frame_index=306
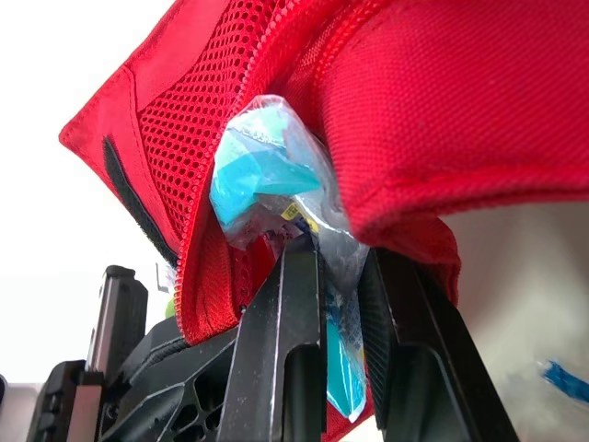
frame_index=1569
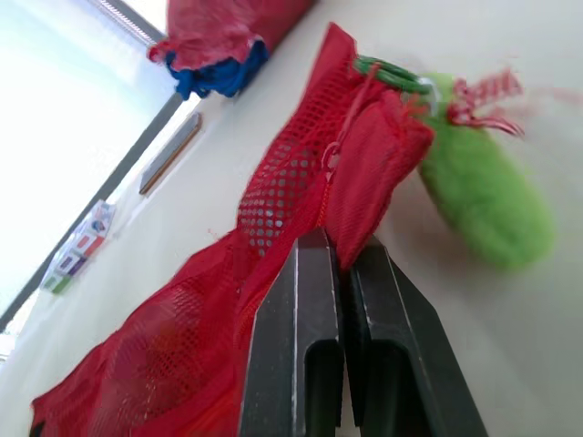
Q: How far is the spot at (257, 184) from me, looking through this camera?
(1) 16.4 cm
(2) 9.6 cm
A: 1
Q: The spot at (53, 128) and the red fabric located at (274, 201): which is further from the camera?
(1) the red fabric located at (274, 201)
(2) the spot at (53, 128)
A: 2
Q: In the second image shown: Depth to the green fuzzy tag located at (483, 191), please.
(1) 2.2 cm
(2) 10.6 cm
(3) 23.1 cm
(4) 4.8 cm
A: 2
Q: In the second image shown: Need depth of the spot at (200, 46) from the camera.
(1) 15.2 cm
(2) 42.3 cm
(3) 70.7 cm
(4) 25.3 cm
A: 2
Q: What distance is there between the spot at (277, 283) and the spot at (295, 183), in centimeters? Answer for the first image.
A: 2.0 cm
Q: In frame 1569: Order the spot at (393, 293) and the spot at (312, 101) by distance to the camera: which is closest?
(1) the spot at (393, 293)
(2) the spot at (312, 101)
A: 1
